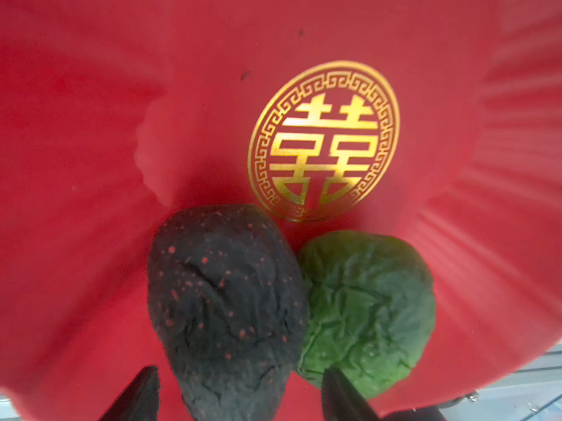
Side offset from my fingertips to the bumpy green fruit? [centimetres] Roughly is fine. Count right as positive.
4
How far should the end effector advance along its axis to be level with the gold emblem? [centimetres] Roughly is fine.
4
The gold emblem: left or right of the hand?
right
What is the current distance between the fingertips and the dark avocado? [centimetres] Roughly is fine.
3
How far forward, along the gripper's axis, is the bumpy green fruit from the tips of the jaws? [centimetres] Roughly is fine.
1
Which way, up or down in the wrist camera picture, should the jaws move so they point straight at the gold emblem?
up
